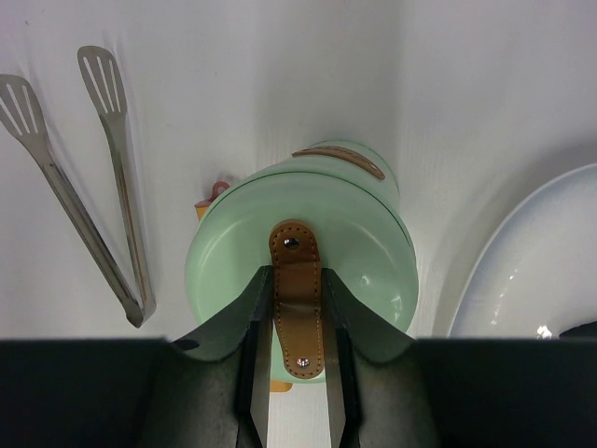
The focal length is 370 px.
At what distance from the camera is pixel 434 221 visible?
1.007ft

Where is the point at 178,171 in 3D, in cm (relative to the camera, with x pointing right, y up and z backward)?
(-11.7, 5.3, -34.3)

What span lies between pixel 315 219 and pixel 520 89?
0.218 metres

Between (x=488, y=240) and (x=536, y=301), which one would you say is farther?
(x=536, y=301)

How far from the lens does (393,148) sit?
11.65 inches

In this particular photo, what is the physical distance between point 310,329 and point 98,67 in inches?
11.87

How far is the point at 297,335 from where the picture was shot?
0.155 meters

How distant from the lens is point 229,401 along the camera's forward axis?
0.062 meters

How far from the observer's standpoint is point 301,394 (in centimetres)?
39.2

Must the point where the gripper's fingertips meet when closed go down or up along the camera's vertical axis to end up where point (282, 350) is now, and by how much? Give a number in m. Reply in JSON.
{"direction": "down", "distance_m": 0.035}

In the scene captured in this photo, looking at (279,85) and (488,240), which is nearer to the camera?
(488,240)

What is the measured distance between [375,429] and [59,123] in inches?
16.19

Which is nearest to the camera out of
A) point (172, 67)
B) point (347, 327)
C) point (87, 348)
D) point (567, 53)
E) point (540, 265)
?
point (87, 348)

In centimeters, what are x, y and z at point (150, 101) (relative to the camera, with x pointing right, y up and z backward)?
(-13.7, 11.5, -32.8)

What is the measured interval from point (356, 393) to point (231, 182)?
28.8 cm

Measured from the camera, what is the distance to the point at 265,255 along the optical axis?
0.503ft

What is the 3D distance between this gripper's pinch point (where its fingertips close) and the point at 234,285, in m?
0.033

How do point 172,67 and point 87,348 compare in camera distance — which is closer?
point 87,348

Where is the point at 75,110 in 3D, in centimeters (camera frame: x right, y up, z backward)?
(-21.9, 11.3, -34.8)

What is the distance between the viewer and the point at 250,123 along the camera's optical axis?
1.033ft

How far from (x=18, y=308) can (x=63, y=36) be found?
32.7 cm

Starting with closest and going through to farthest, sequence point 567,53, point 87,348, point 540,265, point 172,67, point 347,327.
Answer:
point 87,348
point 347,327
point 567,53
point 540,265
point 172,67

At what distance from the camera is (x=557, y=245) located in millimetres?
282

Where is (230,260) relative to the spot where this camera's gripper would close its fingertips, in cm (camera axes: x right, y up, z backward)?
(-2.9, 0.5, -0.9)

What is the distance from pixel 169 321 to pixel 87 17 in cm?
30.3

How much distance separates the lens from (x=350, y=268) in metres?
0.154

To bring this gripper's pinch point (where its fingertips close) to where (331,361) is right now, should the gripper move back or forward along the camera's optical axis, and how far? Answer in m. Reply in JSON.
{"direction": "back", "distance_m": 0.034}
